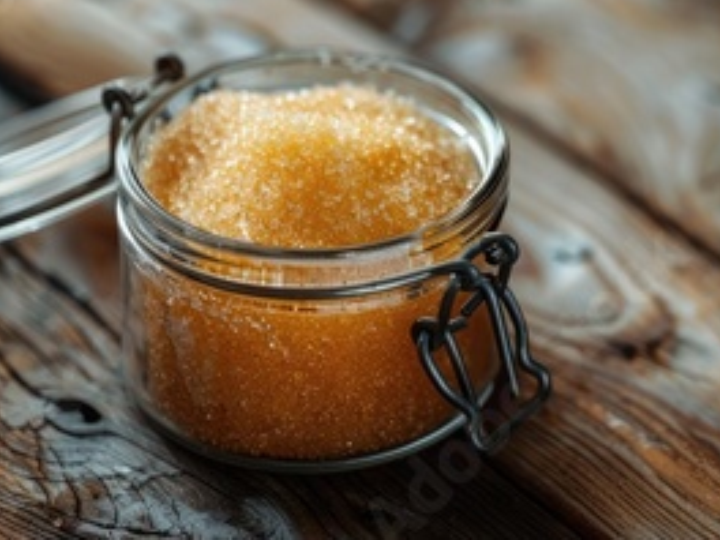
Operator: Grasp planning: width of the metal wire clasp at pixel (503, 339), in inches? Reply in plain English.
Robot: It's about 0.9 inches across.
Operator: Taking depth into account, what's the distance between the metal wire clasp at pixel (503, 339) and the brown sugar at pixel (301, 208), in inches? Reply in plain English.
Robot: ~2.0 inches
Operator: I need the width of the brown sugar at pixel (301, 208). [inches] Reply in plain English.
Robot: It measures about 3.1 inches.
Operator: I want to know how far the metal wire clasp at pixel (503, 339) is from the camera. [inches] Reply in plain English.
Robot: It's roughly 21.2 inches from the lens.
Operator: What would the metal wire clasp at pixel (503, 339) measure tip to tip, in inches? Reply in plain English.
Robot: 1.7 inches end to end.
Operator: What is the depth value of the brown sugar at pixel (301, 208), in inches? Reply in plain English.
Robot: The brown sugar at pixel (301, 208) sits about 21.4 inches away.
